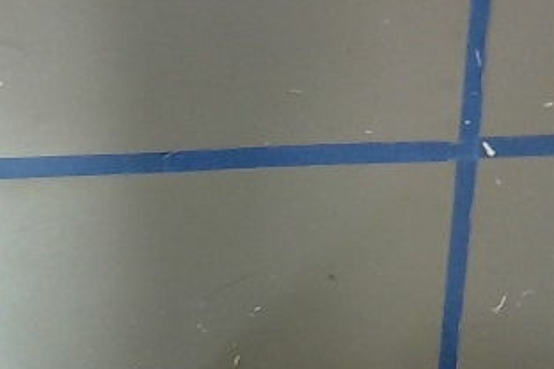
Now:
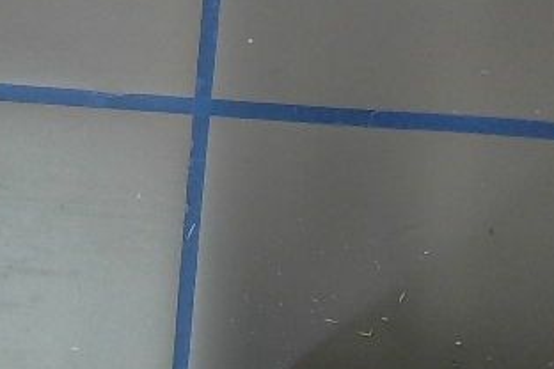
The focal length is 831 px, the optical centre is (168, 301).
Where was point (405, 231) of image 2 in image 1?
[228, 287]
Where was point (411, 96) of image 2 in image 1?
[211, 130]
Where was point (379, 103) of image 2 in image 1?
[173, 143]
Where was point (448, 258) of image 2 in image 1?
[283, 311]
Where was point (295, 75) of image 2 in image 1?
[64, 120]
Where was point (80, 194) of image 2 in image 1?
out of view
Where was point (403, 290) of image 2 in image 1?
[236, 352]
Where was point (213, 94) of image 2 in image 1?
out of view
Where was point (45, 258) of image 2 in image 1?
out of view
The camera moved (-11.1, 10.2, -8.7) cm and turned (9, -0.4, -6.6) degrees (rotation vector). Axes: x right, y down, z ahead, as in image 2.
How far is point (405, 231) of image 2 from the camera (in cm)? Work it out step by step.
Match in image 1: (228, 287)
Lens distortion: small
Corrected for the turn = (228, 287) rotated by (-9, 0.4, 6.6) degrees = (228, 425)
Parallax in y = 425 - 231 = 194 px
Pixels from centre = 425 - 301 = 124 px
Depth = (focal length * move down - pixels from centre * move ahead) / parallax = (831 * 10.2 - 124 * (-8.7)) / 194 = (8476.2 - (-1078.8)) / 194 = 9555 / 194 = 49.3 cm
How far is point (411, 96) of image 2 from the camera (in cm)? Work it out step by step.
Match in image 1: (211, 130)
Lens distortion: small
Corrected for the turn = (211, 130) rotated by (-9, 0.4, 6.6) degrees = (228, 269)
Parallax in x = 228 - 411 = -183 px
Pixels from centre = 228 - 168 = 60 px
Depth = (focal length * move right - pixels from centre * move ahead) / parallax = (831 * (-11.1) - 60 * (-8.7)) / (-183) = (-9224.1 - (-522)) / (-183) = -8702.1 / (-183) = 47.6 cm
